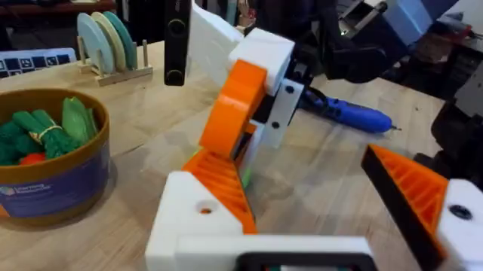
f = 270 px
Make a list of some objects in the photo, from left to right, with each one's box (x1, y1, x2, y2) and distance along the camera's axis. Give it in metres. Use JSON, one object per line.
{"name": "checkered marker board", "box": [0, 48, 77, 79], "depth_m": 1.253}
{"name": "brown basket", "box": [0, 89, 109, 226], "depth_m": 0.325}
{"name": "green toy vegetable", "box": [13, 110, 80, 159], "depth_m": 0.273}
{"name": "red toy vegetable", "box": [20, 153, 45, 165], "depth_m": 0.273}
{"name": "green toy vegetable", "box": [62, 97, 97, 145], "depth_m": 0.299}
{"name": "blue screwdriver", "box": [300, 87, 401, 133], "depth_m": 0.549}

